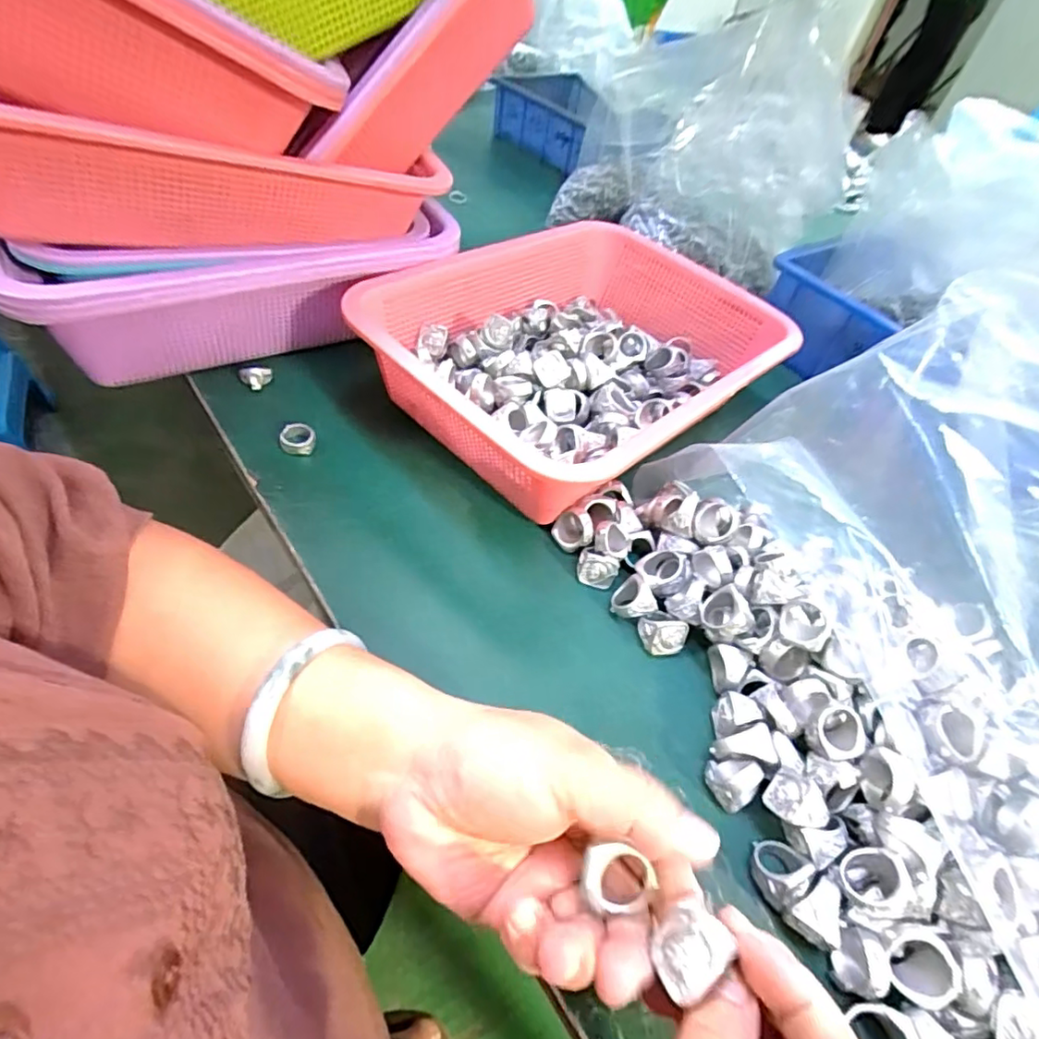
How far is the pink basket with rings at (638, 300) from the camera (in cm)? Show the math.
Endpoints: (342, 300), (799, 346)
True span ≈ 34.6 cm
Span in the image = √((799 - 342)² + (346 - 300)²) = 459 px
Focal length ≈ 600 px
Depth = focal length × true span / span in the image = 600 × 34.6 / 459 = 45.2 cm
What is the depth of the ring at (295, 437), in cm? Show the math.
Endpoints: (278, 439), (316, 439)
True span ≈ 2.6 cm
Span in the image = 316 - 278 = 38 px
Depth = focal length × true span / span in the image = 600 × 2.6 / 38 = 41.1 cm
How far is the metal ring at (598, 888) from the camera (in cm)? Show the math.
Endpoints: (580, 879), (656, 879)
True span ≈ 2.6 cm
Span in the image = 656 - 580 = 76 px
Depth = focal length × true span / span in the image = 600 × 2.6 / 76 = 20.5 cm
